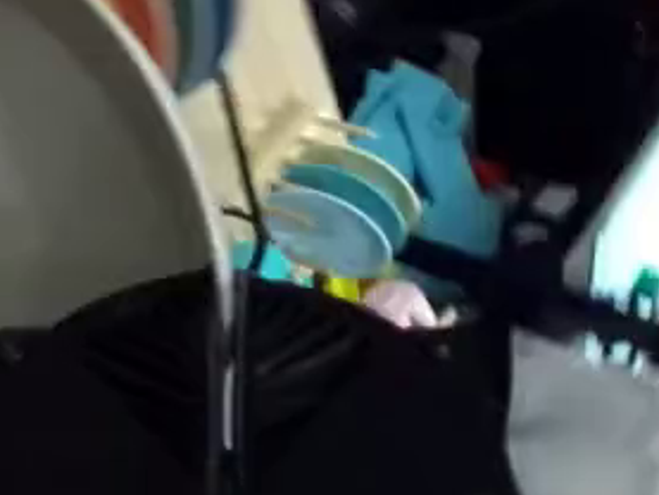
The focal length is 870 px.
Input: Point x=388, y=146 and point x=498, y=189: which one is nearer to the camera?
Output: Point x=388, y=146, by the look of it.
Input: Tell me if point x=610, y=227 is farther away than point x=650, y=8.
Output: nope
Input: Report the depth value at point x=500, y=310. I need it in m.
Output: The camera is 1.61m from point x=500, y=310.
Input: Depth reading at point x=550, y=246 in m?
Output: Roughly 1.66m from the viewpoint.
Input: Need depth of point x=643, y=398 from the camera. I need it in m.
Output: 1.52m from the camera.
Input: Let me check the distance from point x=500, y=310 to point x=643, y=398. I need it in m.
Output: 0.27m
